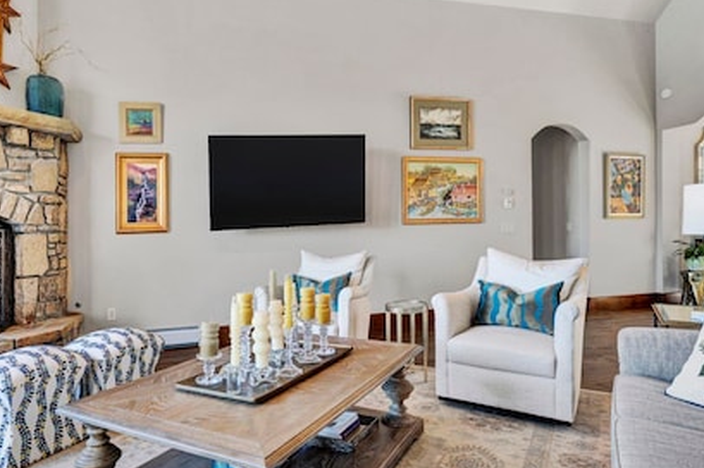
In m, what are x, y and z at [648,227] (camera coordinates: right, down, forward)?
(3.52, -0.08, 6.48)

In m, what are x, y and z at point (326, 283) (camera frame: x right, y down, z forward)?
(-0.22, 0.38, 3.93)

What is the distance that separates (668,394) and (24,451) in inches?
113

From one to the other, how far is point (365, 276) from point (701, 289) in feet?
14.1

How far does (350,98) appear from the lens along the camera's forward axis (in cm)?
495

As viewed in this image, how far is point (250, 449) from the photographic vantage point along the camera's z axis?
4.81 ft

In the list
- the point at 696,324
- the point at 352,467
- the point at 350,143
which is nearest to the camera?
the point at 352,467

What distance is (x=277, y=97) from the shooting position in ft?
15.4

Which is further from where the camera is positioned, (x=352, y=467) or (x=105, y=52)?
(x=105, y=52)

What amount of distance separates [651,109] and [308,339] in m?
5.88

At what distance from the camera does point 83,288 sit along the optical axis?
408cm

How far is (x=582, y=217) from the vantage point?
6.23 meters

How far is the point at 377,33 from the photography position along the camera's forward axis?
199 inches

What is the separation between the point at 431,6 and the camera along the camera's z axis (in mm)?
5243

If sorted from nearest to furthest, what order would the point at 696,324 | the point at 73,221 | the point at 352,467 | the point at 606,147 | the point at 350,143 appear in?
the point at 352,467 → the point at 696,324 → the point at 73,221 → the point at 350,143 → the point at 606,147

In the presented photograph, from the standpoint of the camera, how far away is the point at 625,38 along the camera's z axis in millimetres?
6225

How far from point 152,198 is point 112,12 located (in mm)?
1680

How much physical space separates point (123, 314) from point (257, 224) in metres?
1.44

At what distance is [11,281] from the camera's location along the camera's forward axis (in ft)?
11.3

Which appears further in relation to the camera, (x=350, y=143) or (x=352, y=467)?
(x=350, y=143)

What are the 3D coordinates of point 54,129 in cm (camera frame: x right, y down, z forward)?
(-235, -82, 361)

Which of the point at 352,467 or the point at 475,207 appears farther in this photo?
the point at 475,207

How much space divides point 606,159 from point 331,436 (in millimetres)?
5204
